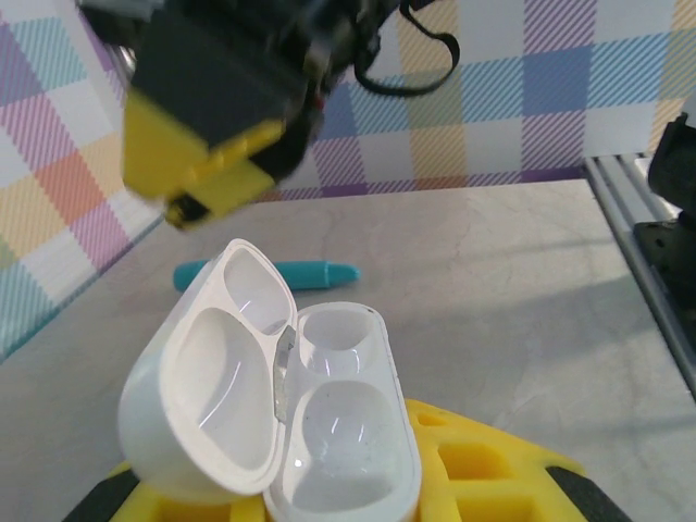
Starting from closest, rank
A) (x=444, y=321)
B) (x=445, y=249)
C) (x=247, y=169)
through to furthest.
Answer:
1. (x=247, y=169)
2. (x=444, y=321)
3. (x=445, y=249)

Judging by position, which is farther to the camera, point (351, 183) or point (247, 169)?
point (351, 183)

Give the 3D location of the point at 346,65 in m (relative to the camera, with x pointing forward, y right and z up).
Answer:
(0.218, 0.002, 0.101)

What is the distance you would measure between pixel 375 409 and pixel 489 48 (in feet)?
2.187

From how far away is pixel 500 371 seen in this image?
14.22 inches

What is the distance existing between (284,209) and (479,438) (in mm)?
675

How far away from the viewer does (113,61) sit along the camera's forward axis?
0.731 m

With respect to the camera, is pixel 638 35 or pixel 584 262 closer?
pixel 584 262

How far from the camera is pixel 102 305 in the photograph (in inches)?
23.04

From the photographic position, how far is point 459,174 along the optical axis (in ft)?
2.379

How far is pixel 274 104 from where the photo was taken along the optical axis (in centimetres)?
15.4

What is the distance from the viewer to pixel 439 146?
2.318 ft

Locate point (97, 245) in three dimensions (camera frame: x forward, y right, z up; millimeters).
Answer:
(692, -399, 28)

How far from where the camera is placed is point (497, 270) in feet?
1.552

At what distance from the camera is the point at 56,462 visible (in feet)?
1.232

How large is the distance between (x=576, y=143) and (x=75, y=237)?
785mm

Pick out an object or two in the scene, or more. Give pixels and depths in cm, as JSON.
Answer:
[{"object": "charging case", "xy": [343, 425], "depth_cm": 6.9}]

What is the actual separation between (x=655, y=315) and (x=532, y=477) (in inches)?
16.16
